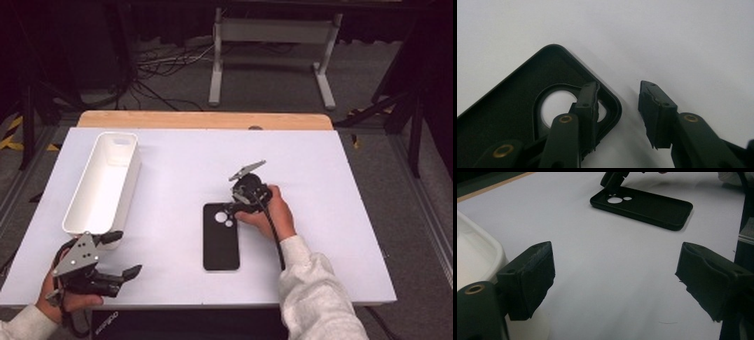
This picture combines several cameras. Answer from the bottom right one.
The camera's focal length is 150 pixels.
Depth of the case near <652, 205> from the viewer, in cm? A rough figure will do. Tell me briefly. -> 28 centimetres, roughly.
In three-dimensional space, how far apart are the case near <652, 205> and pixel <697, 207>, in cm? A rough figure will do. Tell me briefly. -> It's about 8 centimetres.
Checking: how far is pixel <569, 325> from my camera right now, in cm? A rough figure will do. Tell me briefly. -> Looks like 14 centimetres.
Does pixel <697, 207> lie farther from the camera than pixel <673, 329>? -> Yes
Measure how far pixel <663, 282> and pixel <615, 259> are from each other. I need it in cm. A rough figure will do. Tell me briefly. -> Around 6 centimetres.
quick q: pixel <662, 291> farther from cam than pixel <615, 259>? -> No
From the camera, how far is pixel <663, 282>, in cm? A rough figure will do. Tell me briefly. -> Looks like 16 centimetres.
